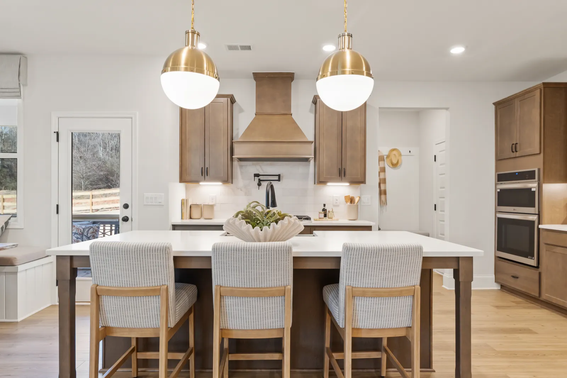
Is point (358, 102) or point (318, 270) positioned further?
point (318, 270)

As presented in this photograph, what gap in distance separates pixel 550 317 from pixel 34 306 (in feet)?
17.1

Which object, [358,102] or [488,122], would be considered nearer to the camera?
[358,102]

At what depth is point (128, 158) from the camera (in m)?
3.72

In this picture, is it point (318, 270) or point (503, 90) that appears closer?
point (318, 270)

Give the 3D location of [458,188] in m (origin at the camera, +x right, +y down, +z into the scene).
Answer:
(2.33, -0.01, 4.47)

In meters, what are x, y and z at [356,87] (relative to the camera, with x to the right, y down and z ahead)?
(0.38, -0.53, 1.73)

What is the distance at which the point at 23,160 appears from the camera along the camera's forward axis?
374cm

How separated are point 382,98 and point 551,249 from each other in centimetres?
254

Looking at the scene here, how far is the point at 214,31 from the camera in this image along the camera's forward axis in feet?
10.2

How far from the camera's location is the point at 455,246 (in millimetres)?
1981

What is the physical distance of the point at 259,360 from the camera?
2248 mm

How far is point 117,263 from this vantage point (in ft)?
5.41

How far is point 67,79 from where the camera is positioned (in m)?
3.75

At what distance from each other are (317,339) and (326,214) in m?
2.23

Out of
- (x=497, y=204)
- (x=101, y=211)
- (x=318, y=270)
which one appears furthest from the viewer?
(x=497, y=204)

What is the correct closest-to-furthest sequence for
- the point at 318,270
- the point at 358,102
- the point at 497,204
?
the point at 358,102
the point at 318,270
the point at 497,204

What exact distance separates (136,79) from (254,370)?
10.5ft

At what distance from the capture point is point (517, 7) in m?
2.65

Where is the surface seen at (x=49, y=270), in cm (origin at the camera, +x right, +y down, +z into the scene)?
(-256, 88, 365)

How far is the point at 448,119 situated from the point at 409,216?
2213 millimetres

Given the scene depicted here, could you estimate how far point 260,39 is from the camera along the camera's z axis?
326cm

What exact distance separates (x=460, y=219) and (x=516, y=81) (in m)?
1.97
